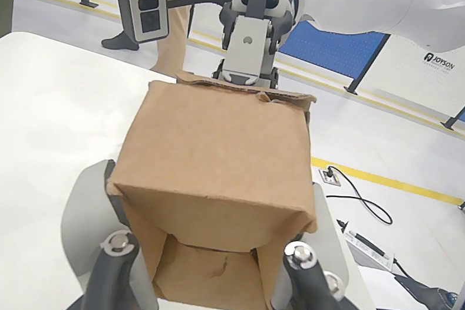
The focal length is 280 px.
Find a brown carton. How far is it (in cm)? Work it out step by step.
Position in the image: (210, 177)
Endpoints: (112, 174), (314, 211)
Span in the image = sqrt((314 - 112)^2 + (211 - 174)^2) = 205 px
True span: about 7.4 cm
Distance = focal length * true span / span in the image = 280 * 7.4 / 205 = 10.1 cm
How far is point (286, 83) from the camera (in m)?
2.784
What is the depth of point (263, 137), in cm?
11.6
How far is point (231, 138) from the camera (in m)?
0.115
